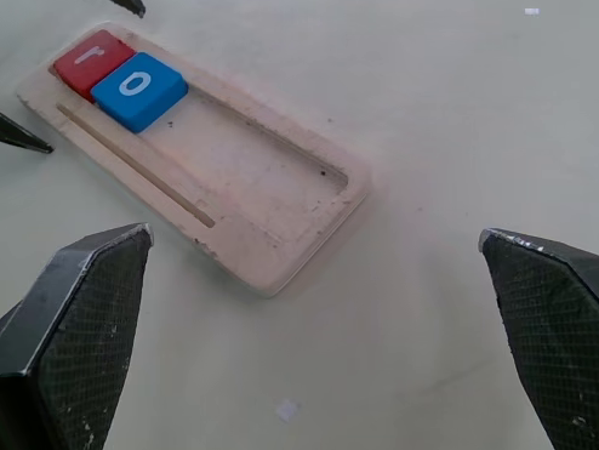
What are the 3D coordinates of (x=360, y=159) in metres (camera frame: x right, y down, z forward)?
(0.021, -0.023, 0.171)

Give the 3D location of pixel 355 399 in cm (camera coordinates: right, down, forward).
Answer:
(1.5, 4.8, 13.3)

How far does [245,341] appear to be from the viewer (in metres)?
0.145

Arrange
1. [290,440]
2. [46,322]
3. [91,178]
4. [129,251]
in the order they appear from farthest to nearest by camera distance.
[91,178]
[290,440]
[129,251]
[46,322]

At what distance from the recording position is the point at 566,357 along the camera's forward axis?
0.076 metres

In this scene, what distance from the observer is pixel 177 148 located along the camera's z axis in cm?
19.0

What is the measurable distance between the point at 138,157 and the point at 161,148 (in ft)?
0.034

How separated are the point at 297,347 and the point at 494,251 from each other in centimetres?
6.5

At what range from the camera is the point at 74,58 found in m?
0.218

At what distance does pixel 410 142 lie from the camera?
175mm

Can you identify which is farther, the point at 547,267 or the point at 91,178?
the point at 91,178

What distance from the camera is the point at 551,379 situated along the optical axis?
79 mm

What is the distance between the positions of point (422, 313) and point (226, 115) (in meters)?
0.111

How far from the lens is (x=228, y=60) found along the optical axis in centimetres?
21.4

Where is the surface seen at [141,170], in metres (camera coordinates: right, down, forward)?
(-0.062, -0.021, 0.184)

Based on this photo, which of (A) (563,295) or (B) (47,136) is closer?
(A) (563,295)

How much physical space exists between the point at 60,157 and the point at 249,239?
101mm

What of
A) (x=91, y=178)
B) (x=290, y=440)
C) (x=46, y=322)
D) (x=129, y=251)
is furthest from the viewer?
(x=91, y=178)

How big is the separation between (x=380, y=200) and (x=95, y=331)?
0.372 feet

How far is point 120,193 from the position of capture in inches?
7.23

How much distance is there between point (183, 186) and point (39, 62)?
130 millimetres

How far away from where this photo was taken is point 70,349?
6.3 cm

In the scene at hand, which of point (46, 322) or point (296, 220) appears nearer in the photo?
point (46, 322)
